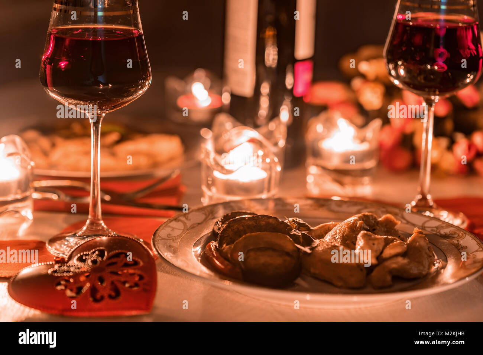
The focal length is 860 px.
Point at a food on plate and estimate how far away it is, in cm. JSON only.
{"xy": [317, 251], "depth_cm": 61.0}
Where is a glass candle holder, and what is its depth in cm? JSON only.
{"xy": [240, 160], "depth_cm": 80.4}
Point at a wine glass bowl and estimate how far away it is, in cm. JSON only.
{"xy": [95, 66], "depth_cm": 66.6}
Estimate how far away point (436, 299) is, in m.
0.634
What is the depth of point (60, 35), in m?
0.668
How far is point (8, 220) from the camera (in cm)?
76.3
